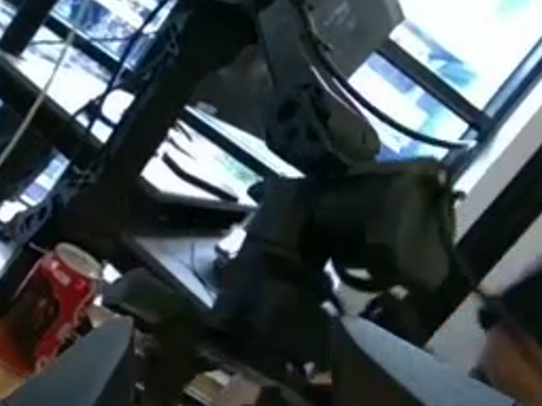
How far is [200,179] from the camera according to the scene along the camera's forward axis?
1.25 meters

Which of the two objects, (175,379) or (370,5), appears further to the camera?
(370,5)

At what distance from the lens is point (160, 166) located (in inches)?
45.60

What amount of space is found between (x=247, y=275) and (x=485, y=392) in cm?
35.0

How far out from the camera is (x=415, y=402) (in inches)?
3.04

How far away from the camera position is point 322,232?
42.7 cm

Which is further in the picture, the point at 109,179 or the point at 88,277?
the point at 109,179

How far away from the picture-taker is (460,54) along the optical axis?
3.82 meters

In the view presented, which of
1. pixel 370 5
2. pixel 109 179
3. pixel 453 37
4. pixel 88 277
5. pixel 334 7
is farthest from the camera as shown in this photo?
pixel 453 37

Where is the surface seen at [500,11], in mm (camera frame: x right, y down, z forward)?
(1163, -987, 3794)

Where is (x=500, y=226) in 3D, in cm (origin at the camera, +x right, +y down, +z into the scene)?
(22.9, 2.5, 74.1)

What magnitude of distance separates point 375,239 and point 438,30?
11.792ft

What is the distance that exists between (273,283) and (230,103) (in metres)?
0.74

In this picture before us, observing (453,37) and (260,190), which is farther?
(453,37)

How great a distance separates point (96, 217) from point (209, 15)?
0.744ft

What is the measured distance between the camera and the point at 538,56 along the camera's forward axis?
151.51 inches

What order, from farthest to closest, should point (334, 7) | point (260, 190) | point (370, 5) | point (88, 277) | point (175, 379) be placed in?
point (370, 5) → point (334, 7) → point (88, 277) → point (260, 190) → point (175, 379)

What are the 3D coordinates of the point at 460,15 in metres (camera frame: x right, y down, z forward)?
(0.957, -0.967, 3.774)

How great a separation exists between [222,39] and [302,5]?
0.351ft

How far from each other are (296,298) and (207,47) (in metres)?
0.34

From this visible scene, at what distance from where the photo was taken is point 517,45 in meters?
3.85

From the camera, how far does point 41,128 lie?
104.6cm

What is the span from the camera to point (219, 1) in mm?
635
